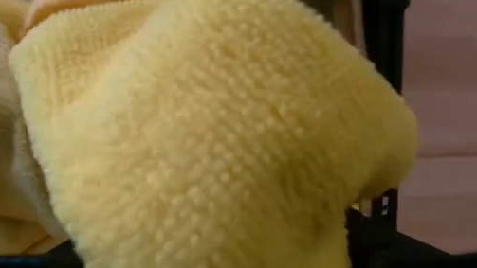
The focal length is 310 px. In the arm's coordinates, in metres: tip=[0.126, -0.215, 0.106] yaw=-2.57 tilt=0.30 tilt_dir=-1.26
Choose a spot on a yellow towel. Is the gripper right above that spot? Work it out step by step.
Yellow towel: at (218, 123)
Where the gripper would land: (198, 152)
Error right in the picture ≈ -0.010 m, after correcting for the viewing angle (in raw pixels, the point is right of the landing spot)
Error up in the picture ≈ 0.025 m
Picture right, in the arm's axes = (cos(yaw), sin(yaw)) = (cos(-2.57), sin(-2.57)) = (-0.841, -0.541)
Picture up, in the arm's axes = (-sin(yaw), cos(yaw)) = (0.541, -0.841)
Move = error right × picture right + error up × picture up = -0.010 × (-0.841, -0.541) + 0.025 × (0.541, -0.841) = (0.022, -0.016) m
Target = tip + move = (0.126, -0.215) + (0.022, -0.016) = (0.148, -0.231) m
Distance to move = √(0.022² + (-0.016)²) = 0.027 m
Lined up (within 0.02 m)? 0.027 ≥ 0.02, so no
